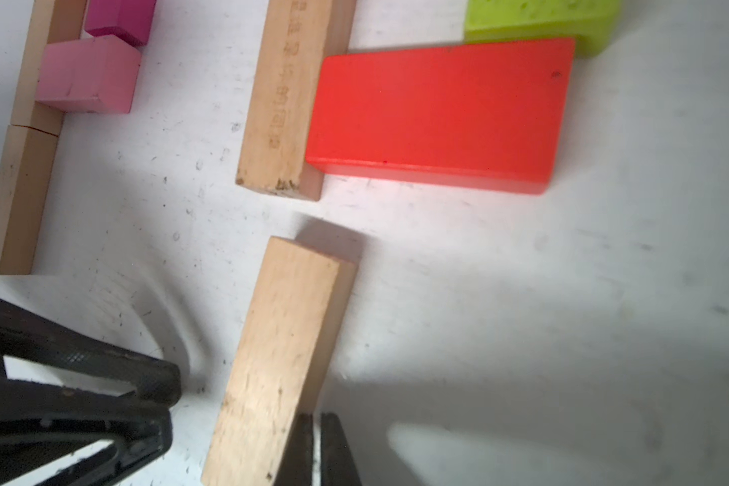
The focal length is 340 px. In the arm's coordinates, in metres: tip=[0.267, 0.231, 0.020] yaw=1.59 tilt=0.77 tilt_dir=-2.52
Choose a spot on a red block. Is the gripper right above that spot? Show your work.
Red block: at (441, 112)
Going straight down, the gripper lands at: (330, 422)
Error right in the picture ≈ 0.037 m
Error up in the picture ≈ 0.077 m
Picture right, in the arm's axes = (cos(yaw), sin(yaw)) = (cos(1.59), sin(1.59)) = (-0.019, 1.000)
Picture up, in the arm's axes = (-sin(yaw), cos(yaw)) = (-1.000, -0.019)
Move = error right × picture right + error up × picture up = 0.037 × (-0.019, 1.000) + 0.077 × (-1.000, -0.019) = (-0.078, 0.036) m
Goal = tip + move = (0.267, 0.231) + (-0.078, 0.036) = (0.189, 0.267) m
Length of the move = √((-0.078)² + 0.036²) = 0.086 m
Lined up (within 0.02 m)? 0.086 ≥ 0.02, so no
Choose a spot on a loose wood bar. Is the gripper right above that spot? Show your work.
Loose wood bar: at (284, 357)
Going straight down, the gripper lands at: (330, 422)
Error right in the picture ≈ -0.007 m
Error up in the picture ≈ 0.019 m
Picture right, in the arm's axes = (cos(yaw), sin(yaw)) = (cos(1.59), sin(1.59)) = (-0.019, 1.000)
Picture up, in the arm's axes = (-sin(yaw), cos(yaw)) = (-1.000, -0.019)
Move = error right × picture right + error up × picture up = -0.007 × (-0.019, 1.000) + 0.019 × (-1.000, -0.019) = (-0.019, -0.007) m
Goal = tip + move = (0.267, 0.231) + (-0.019, -0.007) = (0.248, 0.224) m
Length of the move = √((-0.019)² + (-0.007)²) = 0.02025 m
Lined up (within 0.02 m)? 0.02025 ≥ 0.02, so no
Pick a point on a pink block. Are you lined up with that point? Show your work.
Pink block: at (87, 72)
Going straight down, the gripper lands at: (330, 422)
Error right in the picture ≈ -0.113 m
Error up in the picture ≈ 0.128 m
Picture right, in the arm's axes = (cos(yaw), sin(yaw)) = (cos(1.59), sin(1.59)) = (-0.019, 1.000)
Picture up, in the arm's axes = (-sin(yaw), cos(yaw)) = (-1.000, -0.019)
Move = error right × picture right + error up × picture up = -0.113 × (-0.019, 1.000) + 0.128 × (-1.000, -0.019) = (-0.126, -0.115) m
Goal = tip + move = (0.267, 0.231) + (-0.126, -0.115) = (0.141, 0.116) m
Length of the move = √((-0.126)² + (-0.115)²) = 0.171 m
Lined up (within 0.02 m)? 0.171 ≥ 0.02, so no
